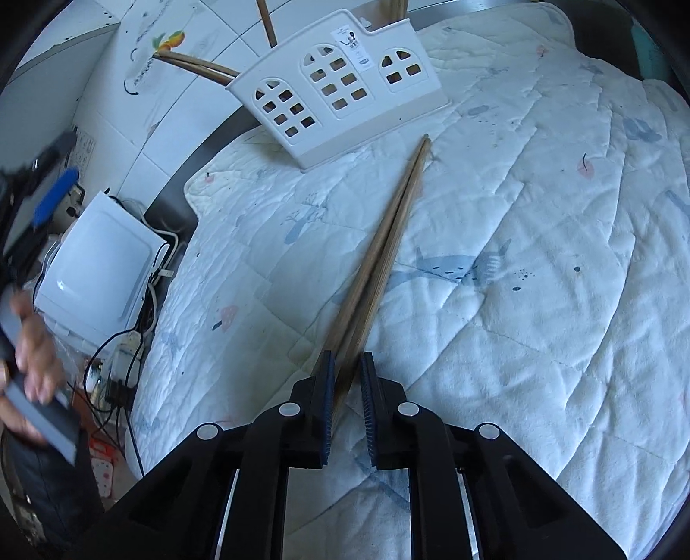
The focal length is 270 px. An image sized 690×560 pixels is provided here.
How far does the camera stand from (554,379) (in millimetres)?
73

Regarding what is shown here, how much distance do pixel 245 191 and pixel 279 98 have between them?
0.21m

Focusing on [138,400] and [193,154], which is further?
[193,154]

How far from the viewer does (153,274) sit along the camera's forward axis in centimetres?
45.6

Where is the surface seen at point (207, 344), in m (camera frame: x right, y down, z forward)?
(-0.124, 0.047, 0.215)

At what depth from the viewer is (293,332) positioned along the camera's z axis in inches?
6.40

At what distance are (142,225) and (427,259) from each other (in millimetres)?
622

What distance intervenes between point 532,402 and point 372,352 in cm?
7.8

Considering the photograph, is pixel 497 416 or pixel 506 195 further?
pixel 506 195

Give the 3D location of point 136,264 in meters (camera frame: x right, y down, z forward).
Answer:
(-0.451, -0.063, 0.447)

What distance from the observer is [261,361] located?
0.542 ft

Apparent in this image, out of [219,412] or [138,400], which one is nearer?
[219,412]

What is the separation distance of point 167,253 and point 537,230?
2.199ft

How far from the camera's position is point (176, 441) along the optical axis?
177mm

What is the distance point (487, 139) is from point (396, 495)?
227 millimetres

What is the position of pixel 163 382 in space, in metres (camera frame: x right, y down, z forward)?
(-0.202, 0.101, 0.235)

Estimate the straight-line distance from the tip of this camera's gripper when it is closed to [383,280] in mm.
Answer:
49

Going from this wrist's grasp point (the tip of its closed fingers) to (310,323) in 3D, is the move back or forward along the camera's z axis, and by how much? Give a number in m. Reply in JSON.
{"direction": "forward", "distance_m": 0.029}

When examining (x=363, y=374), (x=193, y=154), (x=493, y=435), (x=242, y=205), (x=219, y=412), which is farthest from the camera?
(x=193, y=154)

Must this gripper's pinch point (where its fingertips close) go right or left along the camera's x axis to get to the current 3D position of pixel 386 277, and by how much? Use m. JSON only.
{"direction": "right", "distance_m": 0.021}

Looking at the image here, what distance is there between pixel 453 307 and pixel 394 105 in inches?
8.60

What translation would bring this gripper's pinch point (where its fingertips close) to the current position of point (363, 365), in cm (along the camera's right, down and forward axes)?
(0.7, -0.6, -2.0)

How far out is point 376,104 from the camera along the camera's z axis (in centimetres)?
21.5

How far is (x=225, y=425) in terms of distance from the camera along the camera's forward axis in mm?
154

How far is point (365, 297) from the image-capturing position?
0.14m

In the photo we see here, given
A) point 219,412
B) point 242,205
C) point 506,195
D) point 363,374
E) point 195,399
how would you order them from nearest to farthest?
point 363,374 → point 506,195 → point 219,412 → point 195,399 → point 242,205

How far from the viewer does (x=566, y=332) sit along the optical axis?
7.8 centimetres
